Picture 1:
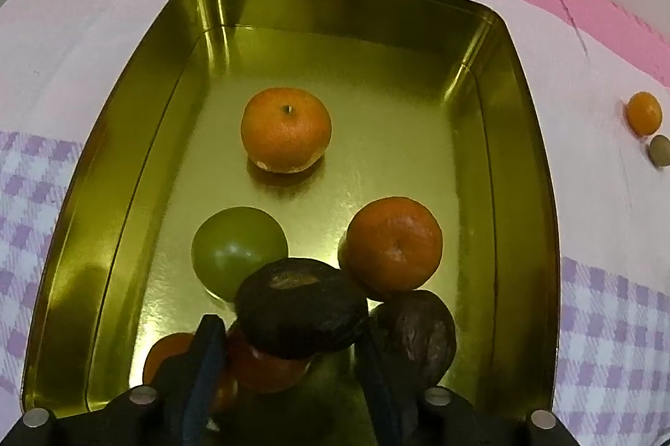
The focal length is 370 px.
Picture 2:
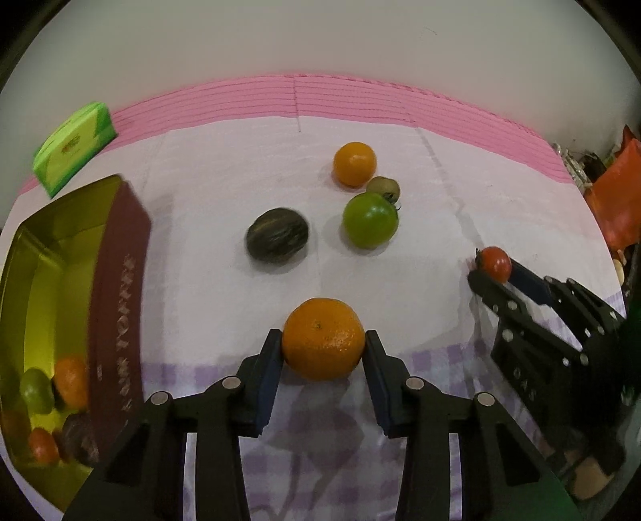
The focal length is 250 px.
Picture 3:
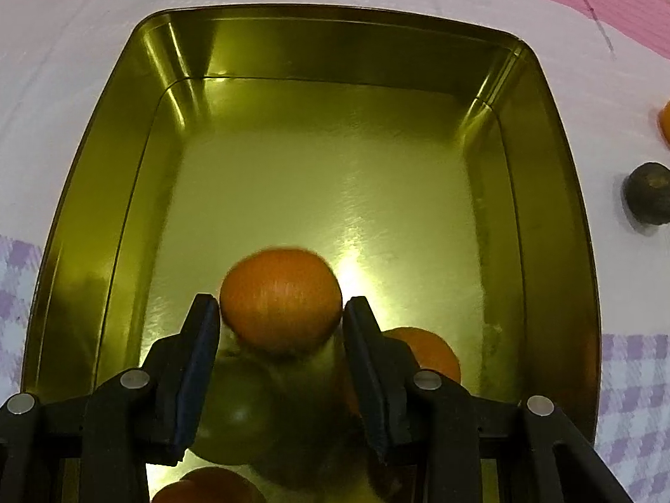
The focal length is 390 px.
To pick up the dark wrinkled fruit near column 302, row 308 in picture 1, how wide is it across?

~0.04m

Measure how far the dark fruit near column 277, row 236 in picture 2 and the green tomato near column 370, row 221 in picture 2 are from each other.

~0.06m

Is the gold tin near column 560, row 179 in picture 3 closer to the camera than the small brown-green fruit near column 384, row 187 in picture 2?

yep

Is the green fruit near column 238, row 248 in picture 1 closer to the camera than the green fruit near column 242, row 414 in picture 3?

nope

